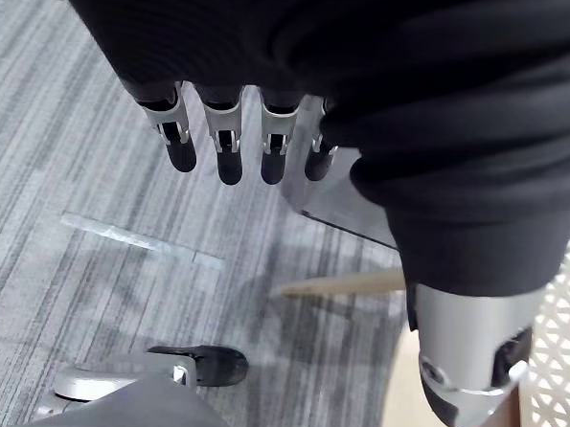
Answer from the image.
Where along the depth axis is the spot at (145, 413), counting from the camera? 18.3 cm
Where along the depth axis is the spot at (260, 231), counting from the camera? 64.8 cm
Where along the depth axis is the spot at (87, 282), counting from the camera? 53.1 cm
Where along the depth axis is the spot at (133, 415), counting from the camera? 17.1 cm
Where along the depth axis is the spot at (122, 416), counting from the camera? 16.4 cm
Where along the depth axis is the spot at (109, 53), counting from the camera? 7.7 cm
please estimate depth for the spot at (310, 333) 61.7 cm
